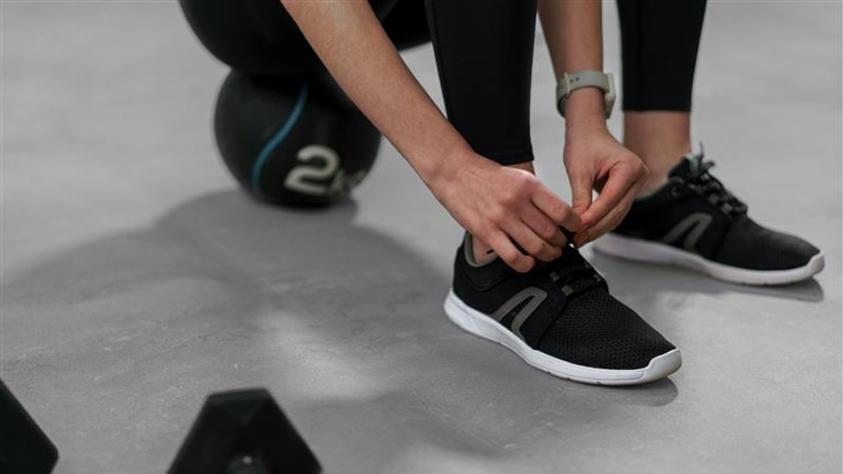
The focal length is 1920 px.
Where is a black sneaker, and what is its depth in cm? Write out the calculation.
Position in the image: (558, 320)
Edge pixels: (453, 278), (678, 368)
Size in pixels = sqrt((678 - 453)^2 + (368 - 278)^2) = 242 px
Actual size: about 23.7 cm
Depth = focal length * actual size / size in pixels = 1920 * 23.7 / 242 = 188.0 cm
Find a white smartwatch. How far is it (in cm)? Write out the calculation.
Position in the image: (586, 81)
Edge pixels: (556, 88), (614, 87)
Size in pixels = sqrt((614 - 556)^2 + (88 - 87)^2) = 58 px
Actual size: about 5.8 cm
Depth = focal length * actual size / size in pixels = 1920 * 5.8 / 58 = 192.0 cm
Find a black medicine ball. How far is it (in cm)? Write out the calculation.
Position in the image: (293, 138)
Edge pixels: (216, 110), (369, 167)
Size in pixels = sqrt((369 - 216)^2 + (167 - 110)^2) = 163 px
Actual size: about 19.2 cm
Depth = focal length * actual size / size in pixels = 1920 * 19.2 / 163 = 226.2 cm
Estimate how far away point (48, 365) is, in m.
1.870
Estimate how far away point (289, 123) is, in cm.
223.5
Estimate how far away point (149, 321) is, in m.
1.979
